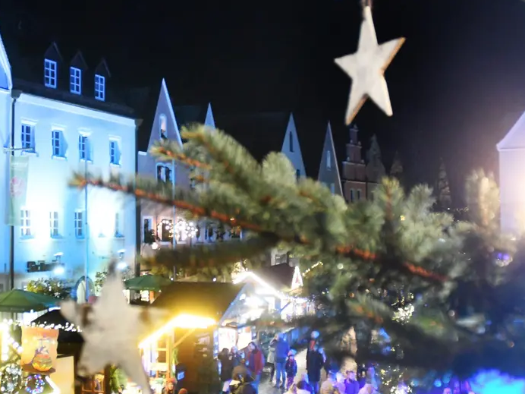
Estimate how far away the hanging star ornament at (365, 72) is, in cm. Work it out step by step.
Endpoints: (366, 6), (347, 124)
Physical size ≈ 36.9 cm
Size in the image = √((366 − 347)² + (124 − 6)²) = 120 px
Focal length ≈ 760 px
Distance from the camera = focal length × physical size ÷ size in the image = 760 × 36.9 ÷ 120 = 233.7 cm
